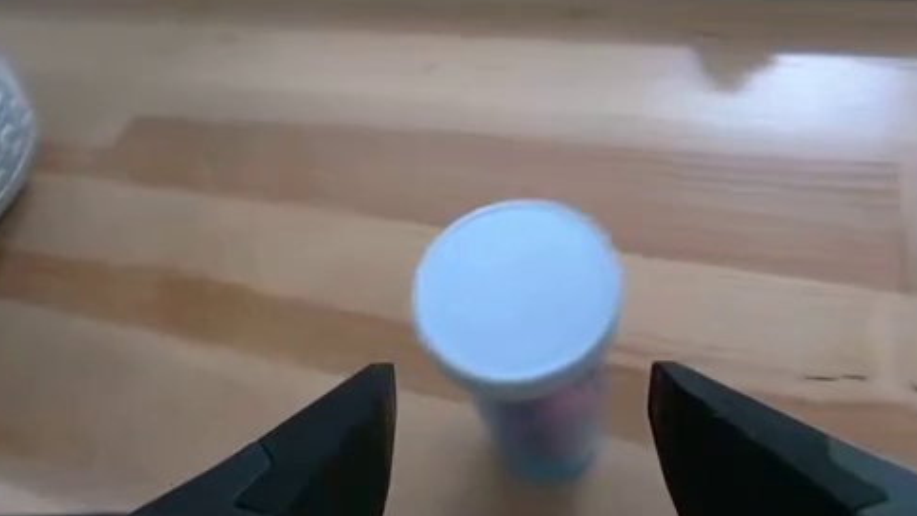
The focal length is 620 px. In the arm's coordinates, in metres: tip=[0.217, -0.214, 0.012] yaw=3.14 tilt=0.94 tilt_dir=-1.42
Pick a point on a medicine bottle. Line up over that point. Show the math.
Medicine bottle: at (518, 327)
Where the gripper would land: (531, 383)
Offset right in the image ≈ 0.003 m
Offset up in the image ≈ -0.007 m, after correcting for the viewing angle (in raw pixels, the point is above the landing spot)
Image right, in the arm's axes = (cos(yaw), sin(yaw)) = (cos(3.14), sin(3.14)) = (-1.000, 0.002)
Image up, in the arm's axes = (-sin(yaw), cos(yaw)) = (-0.002, -1.000)
Move = offset right · image right + offset up · image up = 0.003 · (-1.000, 0.002) + (-0.007) · (-0.002, -1.000) = (-0.003, 0.007) m
New position = tip + move = (0.217, -0.214) + (-0.003, 0.007) = (0.214, -0.207) m
Length of the move = √((-0.003)² + 0.007²) = 0.008 m
Lined up before moving (within 0.02 m)? 0.008 < 0.02, so yes
